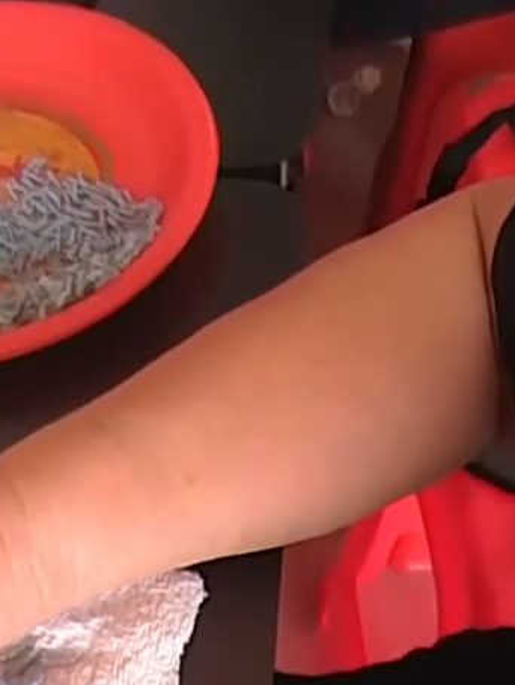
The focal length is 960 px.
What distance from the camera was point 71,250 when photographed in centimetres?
42.1

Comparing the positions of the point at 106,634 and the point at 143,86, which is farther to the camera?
the point at 143,86

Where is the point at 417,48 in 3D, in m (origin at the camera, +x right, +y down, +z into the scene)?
(0.182, -0.335, 1.190)

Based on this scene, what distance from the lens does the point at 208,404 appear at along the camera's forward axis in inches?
11.28

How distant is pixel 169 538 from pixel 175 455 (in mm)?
24

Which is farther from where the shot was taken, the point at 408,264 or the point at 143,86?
the point at 143,86

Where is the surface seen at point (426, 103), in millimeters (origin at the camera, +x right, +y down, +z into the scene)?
(203, -287, 1246)

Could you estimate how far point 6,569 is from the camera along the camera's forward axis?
0.230m

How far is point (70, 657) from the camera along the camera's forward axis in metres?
0.280

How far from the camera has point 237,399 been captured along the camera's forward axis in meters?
0.289

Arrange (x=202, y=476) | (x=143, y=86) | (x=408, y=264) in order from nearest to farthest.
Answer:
(x=202, y=476), (x=408, y=264), (x=143, y=86)

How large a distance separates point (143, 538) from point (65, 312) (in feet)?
0.469

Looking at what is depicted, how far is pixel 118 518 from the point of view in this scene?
253 millimetres

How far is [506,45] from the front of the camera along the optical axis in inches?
47.25

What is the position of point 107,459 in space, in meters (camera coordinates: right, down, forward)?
(-0.041, 0.032, 0.255)

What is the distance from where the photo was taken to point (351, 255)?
0.348m

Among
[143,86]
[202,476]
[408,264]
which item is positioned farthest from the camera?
[143,86]

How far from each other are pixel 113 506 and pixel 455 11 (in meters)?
1.100

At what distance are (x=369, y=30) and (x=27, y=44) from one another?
77.4cm

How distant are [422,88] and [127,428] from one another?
1.038 m

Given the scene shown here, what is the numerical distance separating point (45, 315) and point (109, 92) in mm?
144

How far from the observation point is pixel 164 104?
1.508 ft
